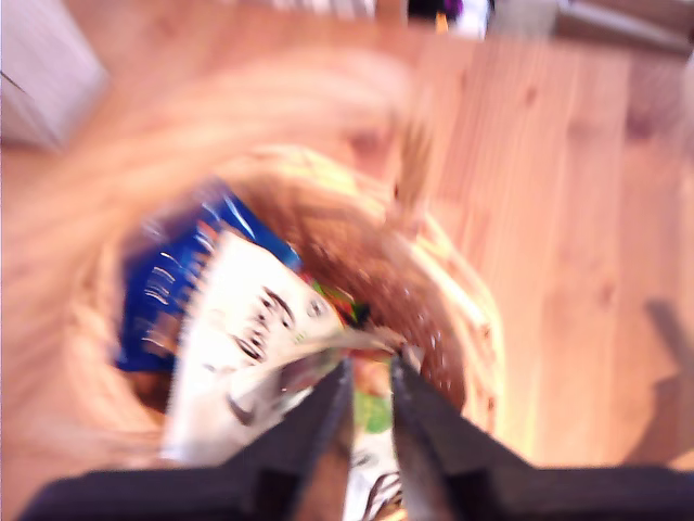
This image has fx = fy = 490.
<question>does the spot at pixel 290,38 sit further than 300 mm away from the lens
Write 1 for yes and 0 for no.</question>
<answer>1</answer>
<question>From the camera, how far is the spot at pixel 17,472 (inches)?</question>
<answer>Approx. 12.5 in</answer>
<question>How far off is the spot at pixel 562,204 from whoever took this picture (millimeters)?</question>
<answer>Approx. 388 mm</answer>
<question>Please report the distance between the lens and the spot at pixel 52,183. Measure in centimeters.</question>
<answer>Approx. 42.3 cm</answer>
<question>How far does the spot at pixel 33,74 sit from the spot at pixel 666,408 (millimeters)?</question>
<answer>Approx. 529 mm</answer>
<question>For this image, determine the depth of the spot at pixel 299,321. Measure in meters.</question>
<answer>Approx. 0.267 m</answer>
